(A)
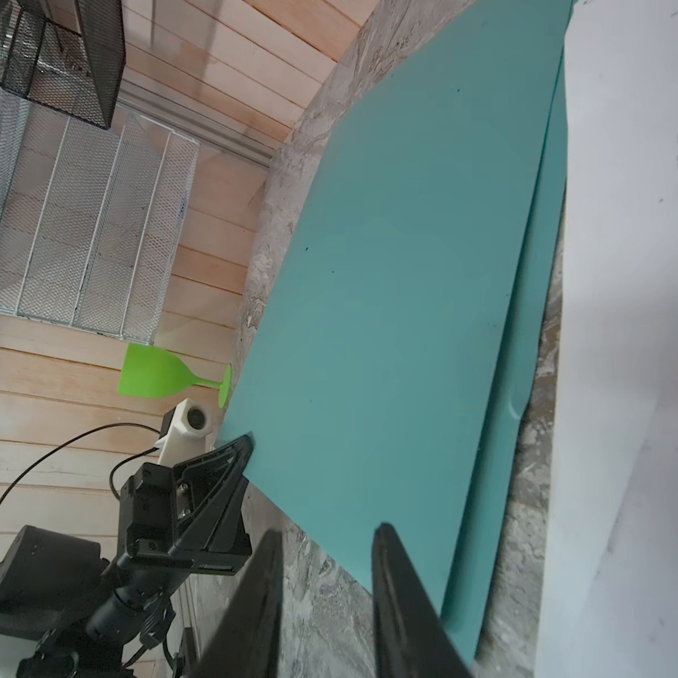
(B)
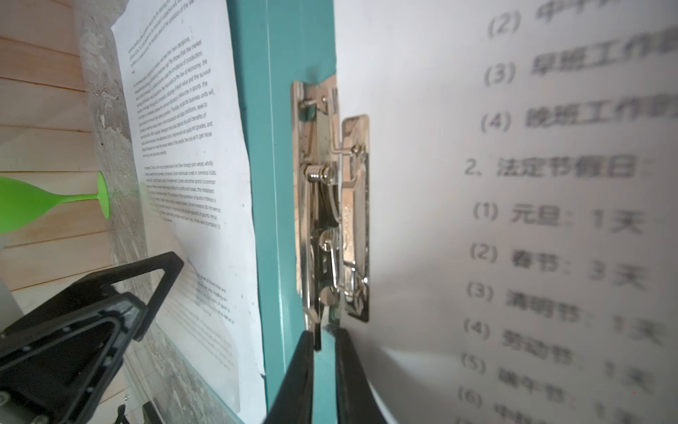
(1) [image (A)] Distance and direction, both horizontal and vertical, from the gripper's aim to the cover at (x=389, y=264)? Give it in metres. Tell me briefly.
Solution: Translate 0.046 meters to the right and 0.018 meters up.
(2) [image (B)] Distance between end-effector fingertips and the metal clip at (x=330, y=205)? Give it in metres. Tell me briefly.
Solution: Estimated at 0.052 meters.
